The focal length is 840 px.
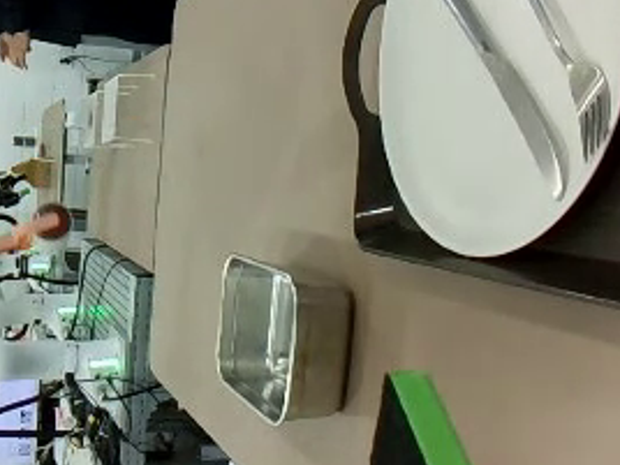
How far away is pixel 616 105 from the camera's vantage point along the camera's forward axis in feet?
1.29

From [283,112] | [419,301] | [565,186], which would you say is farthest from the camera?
[283,112]

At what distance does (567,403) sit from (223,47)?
2.393 feet

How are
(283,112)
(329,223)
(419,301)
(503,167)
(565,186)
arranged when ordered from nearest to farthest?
(565,186)
(503,167)
(419,301)
(329,223)
(283,112)

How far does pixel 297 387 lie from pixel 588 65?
1.138ft

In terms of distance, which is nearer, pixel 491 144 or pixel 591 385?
pixel 591 385

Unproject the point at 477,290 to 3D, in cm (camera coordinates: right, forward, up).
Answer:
(10.9, 53.7, -3.8)

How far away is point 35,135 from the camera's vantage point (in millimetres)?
4165

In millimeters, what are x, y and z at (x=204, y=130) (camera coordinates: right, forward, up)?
(-137, 1095, 134)

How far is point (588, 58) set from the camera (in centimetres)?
41.9

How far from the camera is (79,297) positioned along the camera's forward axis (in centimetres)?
299.0

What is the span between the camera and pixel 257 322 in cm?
82.3

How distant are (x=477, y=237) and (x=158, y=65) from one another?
5.713ft

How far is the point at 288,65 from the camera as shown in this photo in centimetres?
84.3

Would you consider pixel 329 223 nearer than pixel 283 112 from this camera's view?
Yes

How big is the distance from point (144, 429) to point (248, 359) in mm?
1545

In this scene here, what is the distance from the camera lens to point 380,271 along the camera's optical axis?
25.66 inches

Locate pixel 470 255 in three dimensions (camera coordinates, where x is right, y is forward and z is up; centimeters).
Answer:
(9.7, 49.7, -1.4)

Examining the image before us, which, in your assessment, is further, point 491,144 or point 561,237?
point 491,144

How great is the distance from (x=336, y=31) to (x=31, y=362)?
1.66 metres

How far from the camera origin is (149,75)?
7.094ft

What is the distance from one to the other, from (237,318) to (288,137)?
185 millimetres

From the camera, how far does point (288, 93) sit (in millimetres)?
839
